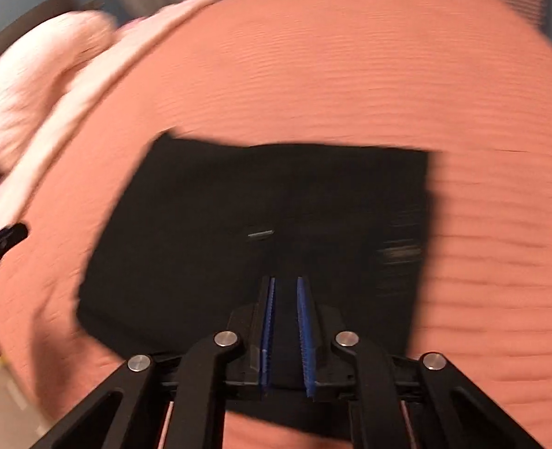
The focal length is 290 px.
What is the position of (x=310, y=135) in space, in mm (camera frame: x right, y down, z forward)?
(38, -98, 297)

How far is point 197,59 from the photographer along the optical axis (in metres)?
0.548

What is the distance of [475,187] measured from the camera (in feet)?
0.687

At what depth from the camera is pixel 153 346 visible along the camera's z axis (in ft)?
0.674

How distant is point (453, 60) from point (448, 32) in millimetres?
134

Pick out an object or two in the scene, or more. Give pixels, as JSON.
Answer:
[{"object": "pants", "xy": [268, 224]}]

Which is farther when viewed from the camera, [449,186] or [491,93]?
[491,93]

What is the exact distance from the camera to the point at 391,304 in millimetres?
177

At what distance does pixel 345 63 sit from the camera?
0.367 metres

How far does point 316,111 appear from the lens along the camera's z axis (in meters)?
0.318

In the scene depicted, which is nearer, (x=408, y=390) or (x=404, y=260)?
(x=408, y=390)

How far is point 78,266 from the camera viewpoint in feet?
0.972

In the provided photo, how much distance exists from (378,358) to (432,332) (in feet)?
0.431

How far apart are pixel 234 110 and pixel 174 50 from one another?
51.2 centimetres

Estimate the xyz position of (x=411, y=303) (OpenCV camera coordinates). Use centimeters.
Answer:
(9.4, 5.6, 17.5)

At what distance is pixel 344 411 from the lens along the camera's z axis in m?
0.150

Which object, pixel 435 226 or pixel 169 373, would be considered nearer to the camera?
pixel 169 373

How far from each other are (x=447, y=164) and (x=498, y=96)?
0.171 metres
